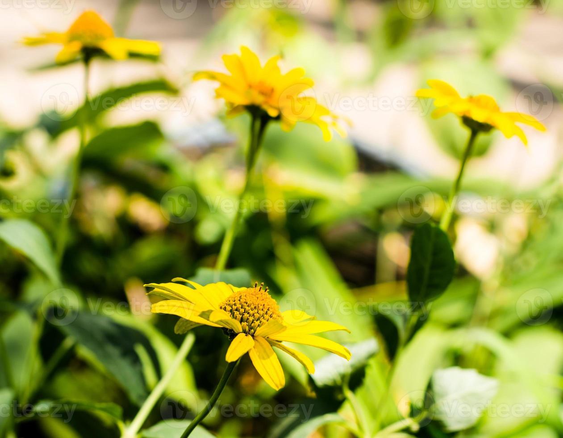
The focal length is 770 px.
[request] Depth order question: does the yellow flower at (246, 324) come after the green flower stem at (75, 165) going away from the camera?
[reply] no
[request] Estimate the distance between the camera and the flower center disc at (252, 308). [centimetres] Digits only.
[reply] 23.3
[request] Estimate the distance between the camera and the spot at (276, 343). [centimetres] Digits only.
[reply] 22.4
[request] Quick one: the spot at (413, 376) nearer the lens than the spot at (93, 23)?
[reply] no
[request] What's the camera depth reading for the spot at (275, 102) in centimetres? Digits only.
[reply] 27.1
